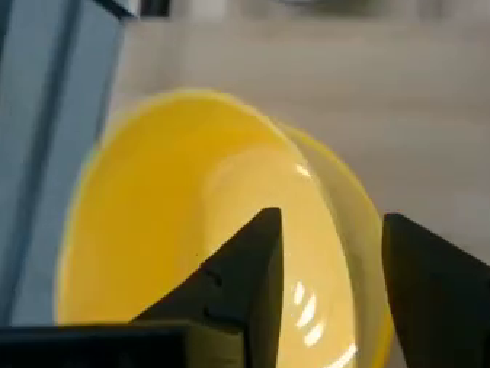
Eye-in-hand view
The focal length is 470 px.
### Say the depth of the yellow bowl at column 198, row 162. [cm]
21.5 cm

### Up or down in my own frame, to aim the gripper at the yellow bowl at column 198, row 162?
Down

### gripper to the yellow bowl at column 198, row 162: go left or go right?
Left

